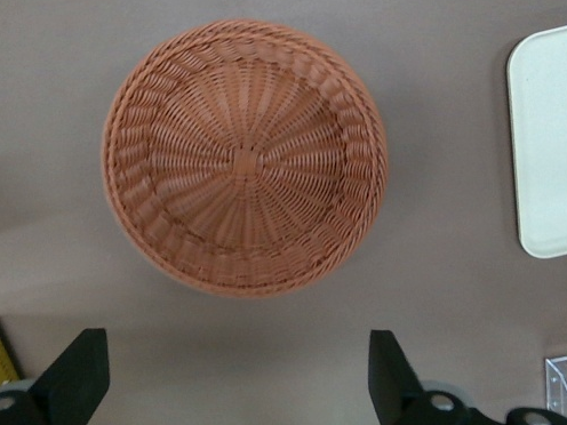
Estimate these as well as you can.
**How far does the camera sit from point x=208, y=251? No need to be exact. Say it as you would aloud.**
twenty inches

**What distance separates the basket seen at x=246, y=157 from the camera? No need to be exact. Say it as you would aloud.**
nineteen inches

